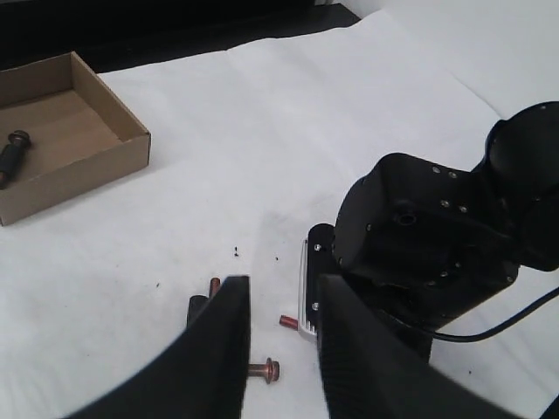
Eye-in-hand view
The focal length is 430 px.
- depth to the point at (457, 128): 0.681 m
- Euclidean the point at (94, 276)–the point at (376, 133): 0.414 m
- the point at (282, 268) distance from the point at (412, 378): 0.366 m
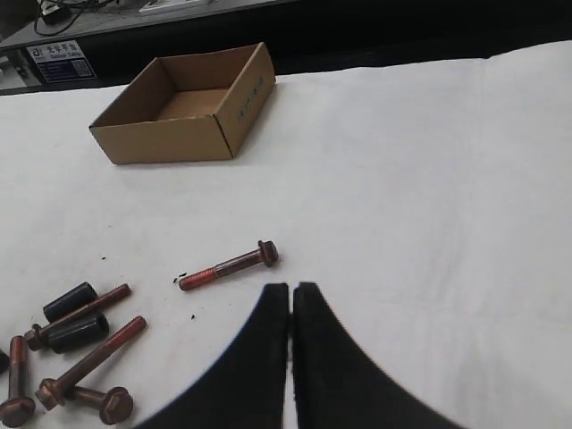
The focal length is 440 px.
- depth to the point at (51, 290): 0.356 m
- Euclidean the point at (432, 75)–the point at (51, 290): 0.407 m
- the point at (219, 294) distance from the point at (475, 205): 0.191 m
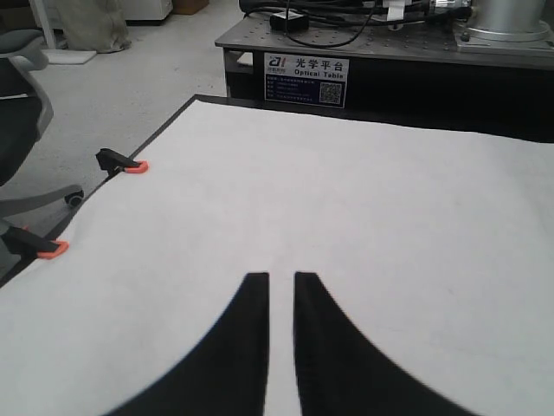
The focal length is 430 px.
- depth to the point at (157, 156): 0.452 m
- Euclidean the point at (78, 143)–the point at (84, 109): 0.311 m
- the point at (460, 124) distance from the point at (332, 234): 0.284 m
